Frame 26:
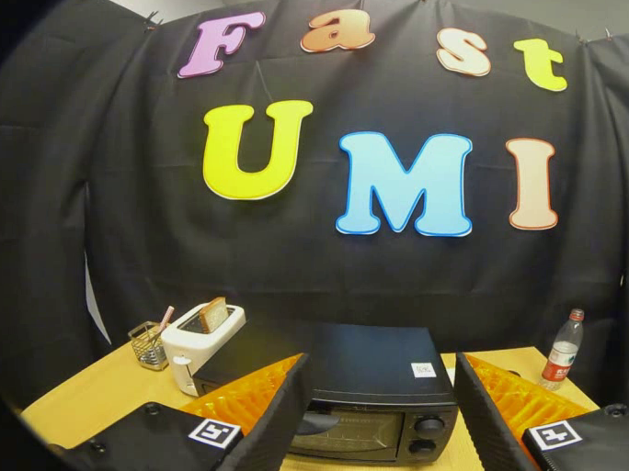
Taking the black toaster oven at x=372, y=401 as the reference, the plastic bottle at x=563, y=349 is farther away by 12.0 centimetres.
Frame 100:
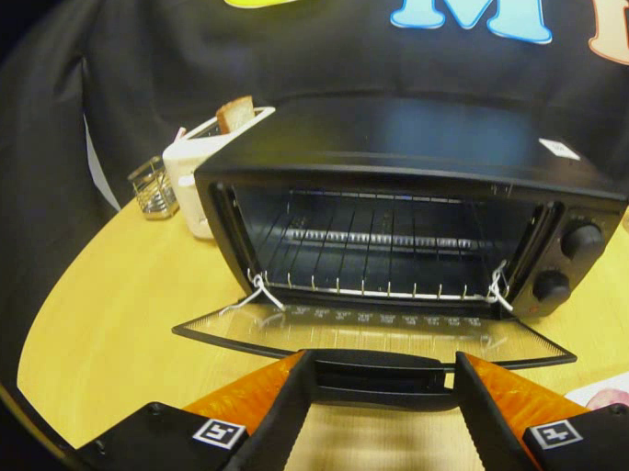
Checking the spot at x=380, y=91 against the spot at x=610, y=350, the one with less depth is the spot at x=610, y=350.
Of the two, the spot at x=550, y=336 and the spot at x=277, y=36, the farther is the spot at x=277, y=36.
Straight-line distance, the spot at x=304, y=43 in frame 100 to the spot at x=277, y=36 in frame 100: 6.8 centimetres.
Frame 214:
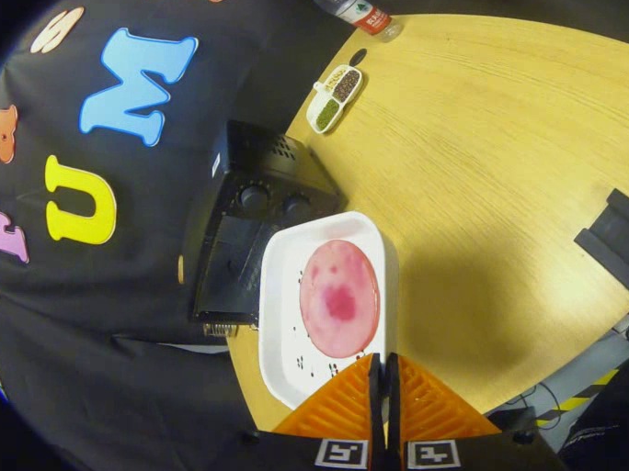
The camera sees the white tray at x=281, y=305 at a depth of 24.5 centimetres.
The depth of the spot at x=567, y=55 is 14.3 centimetres.
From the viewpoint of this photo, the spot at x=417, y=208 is 29.8 centimetres away.
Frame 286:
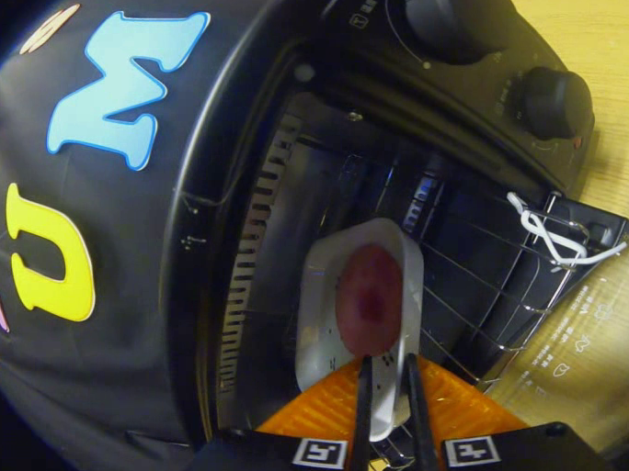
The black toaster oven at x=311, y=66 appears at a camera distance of 6.7 centimetres.
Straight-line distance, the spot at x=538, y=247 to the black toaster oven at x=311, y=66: 13.1 centimetres.
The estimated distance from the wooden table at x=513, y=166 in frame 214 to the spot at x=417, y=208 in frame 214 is 11.9 centimetres.
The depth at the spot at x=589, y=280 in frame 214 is 12.8 centimetres.
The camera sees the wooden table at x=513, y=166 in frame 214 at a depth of 19.6 centimetres.
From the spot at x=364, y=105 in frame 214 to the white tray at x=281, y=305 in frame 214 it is 41.6 centimetres.
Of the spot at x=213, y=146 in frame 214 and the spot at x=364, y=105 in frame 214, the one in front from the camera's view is the spot at x=364, y=105 in frame 214.
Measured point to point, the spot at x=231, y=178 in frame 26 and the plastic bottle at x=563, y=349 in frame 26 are 93.4 centimetres apart.
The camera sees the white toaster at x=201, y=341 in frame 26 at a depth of 46.8 centimetres.
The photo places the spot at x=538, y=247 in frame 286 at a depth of 11.1 centimetres.
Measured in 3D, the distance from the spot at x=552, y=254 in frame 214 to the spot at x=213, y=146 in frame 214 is 76.6 centimetres.
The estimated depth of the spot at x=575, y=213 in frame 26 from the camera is 60.3 centimetres.
